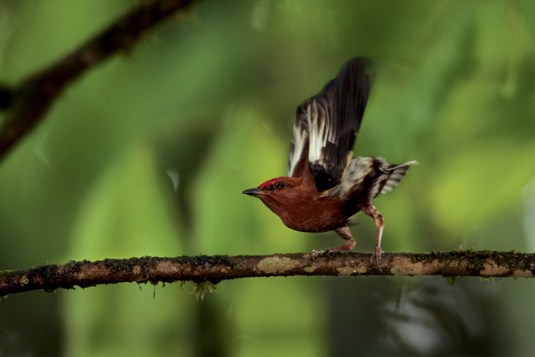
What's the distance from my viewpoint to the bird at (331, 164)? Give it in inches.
Roughly 8.9 in.
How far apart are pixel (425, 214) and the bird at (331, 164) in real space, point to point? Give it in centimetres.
8.2 cm or so.
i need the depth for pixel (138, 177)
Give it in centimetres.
Looks like 26.3 cm.
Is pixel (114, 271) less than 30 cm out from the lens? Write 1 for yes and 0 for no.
1
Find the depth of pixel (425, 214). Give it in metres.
It's roughly 0.281 m from the lens.
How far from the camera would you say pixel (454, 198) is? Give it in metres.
Roughly 0.273 m.
